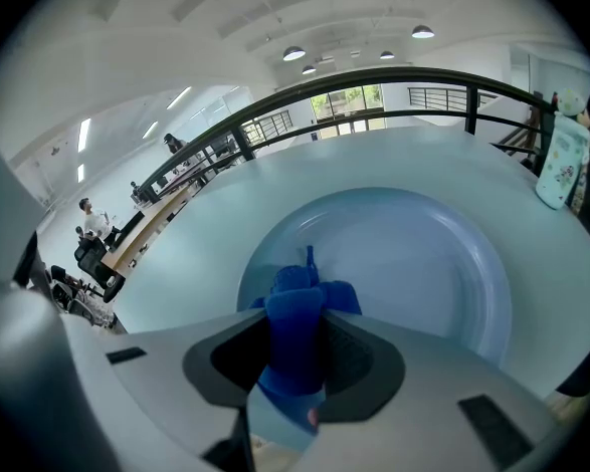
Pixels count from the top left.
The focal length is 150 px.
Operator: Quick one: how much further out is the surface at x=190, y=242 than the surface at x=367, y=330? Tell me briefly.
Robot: It's 26.0 centimeters farther away.
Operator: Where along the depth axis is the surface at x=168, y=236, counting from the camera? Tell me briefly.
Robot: Its depth is about 40.4 centimeters.
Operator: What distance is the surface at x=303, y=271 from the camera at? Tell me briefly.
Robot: 10.6 centimeters or so.
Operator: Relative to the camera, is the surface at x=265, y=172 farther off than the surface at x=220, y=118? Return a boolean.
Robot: False
